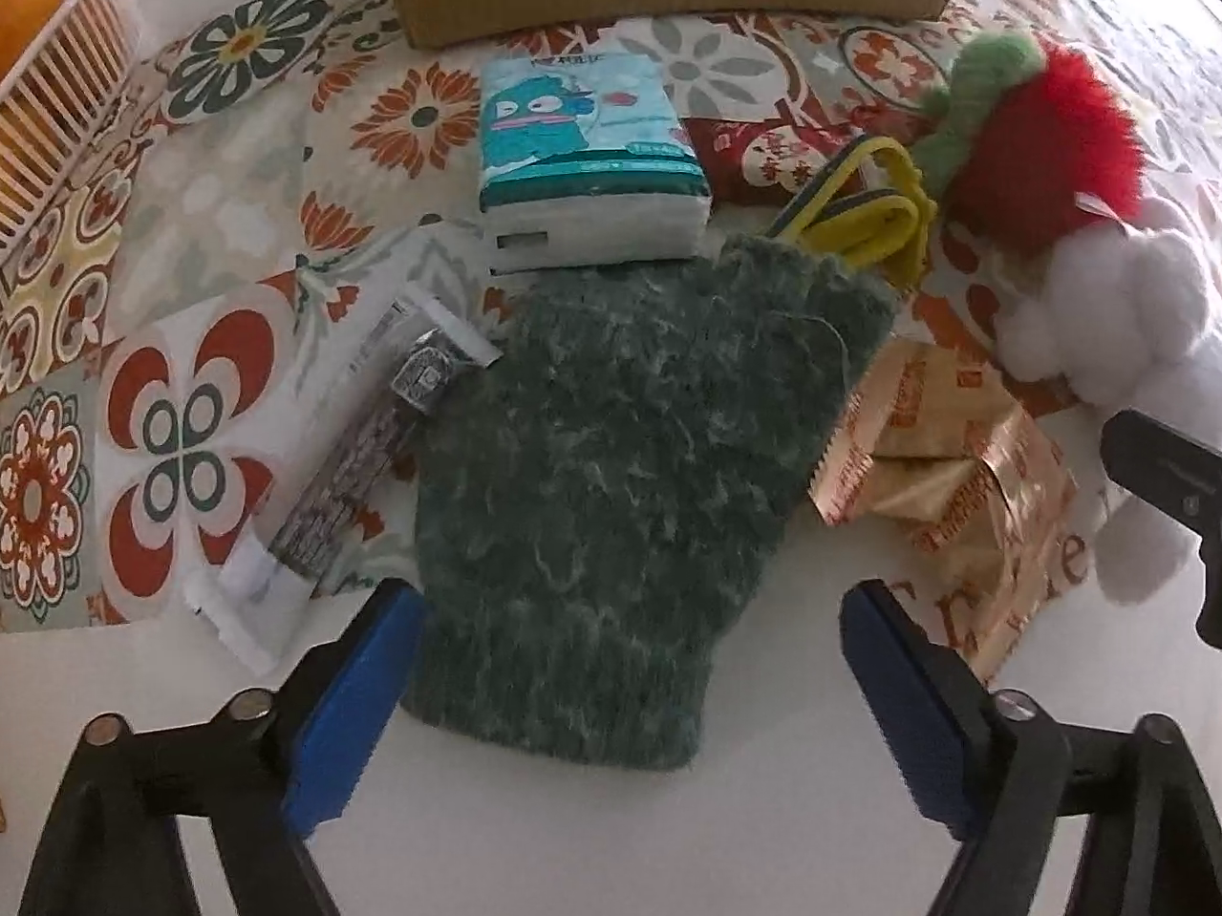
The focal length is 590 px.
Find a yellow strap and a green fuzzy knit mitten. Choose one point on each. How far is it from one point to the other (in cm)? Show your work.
Yellow strap: at (878, 219), depth ≈ 14.3 cm
Green fuzzy knit mitten: at (630, 477), depth ≈ 12.2 cm
Gap across the image ≈ 9.5 cm
Depth gap = 14.3 - 12.2 = 2.1 cm
Distance = sqrt(gap across the image^2 + depth gap^2) = sqrt(9.5^2 + 2.1^2) = 9.7 cm
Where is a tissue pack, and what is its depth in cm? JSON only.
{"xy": [591, 161], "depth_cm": 12.2}
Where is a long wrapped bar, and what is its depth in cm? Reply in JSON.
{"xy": [362, 467], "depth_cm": 13.4}
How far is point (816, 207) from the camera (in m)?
0.14
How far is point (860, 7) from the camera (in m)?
0.19
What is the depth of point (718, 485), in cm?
12.1
